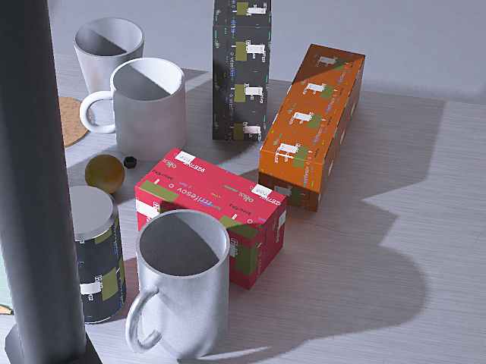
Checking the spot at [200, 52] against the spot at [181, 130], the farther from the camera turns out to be the spot at [200, 52].
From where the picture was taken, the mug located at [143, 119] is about 932 mm away.
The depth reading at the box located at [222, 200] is 827 mm.
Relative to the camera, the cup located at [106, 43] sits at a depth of 1043 mm.
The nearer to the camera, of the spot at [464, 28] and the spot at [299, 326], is the spot at [299, 326].
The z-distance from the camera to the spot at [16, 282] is 527 mm.
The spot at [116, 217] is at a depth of 747 mm.
